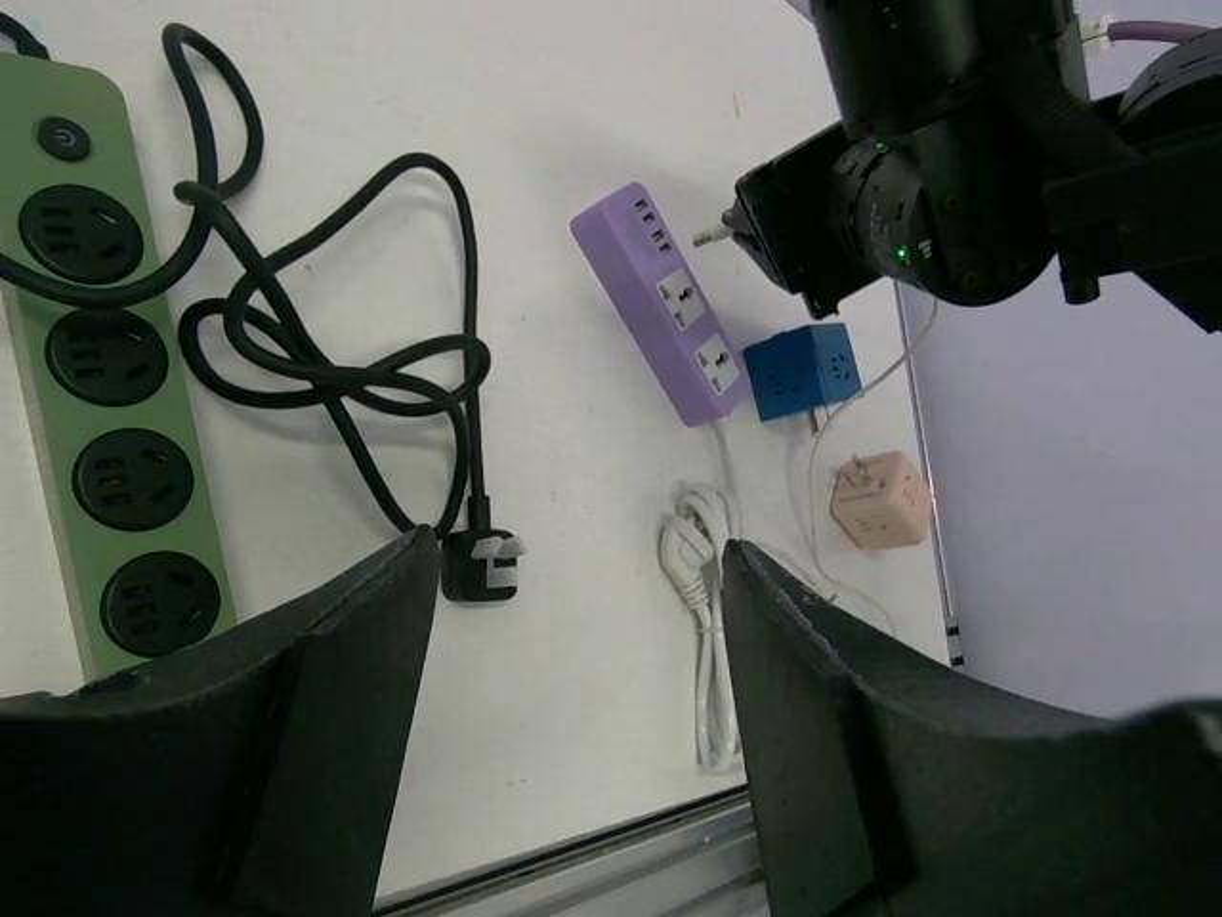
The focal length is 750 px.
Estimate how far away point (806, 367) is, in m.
0.533
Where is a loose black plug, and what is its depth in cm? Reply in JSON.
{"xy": [482, 566], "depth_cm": 36.2}
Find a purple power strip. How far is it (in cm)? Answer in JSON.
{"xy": [669, 325], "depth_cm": 46.8}
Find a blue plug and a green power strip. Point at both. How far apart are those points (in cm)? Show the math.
Blue plug: at (802, 369), depth ≈ 53.6 cm
Green power strip: at (96, 365), depth ≈ 25.9 cm
Offset in the image plane ≈ 32.0 cm
Depth offset = 53.6 - 25.9 = 27.7 cm
Distance = sqrt(offset in the image plane^2 + depth offset^2) = sqrt(32.0^2 + 27.7^2) = 42.3 cm
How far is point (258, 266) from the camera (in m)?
0.250
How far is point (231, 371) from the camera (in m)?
0.315
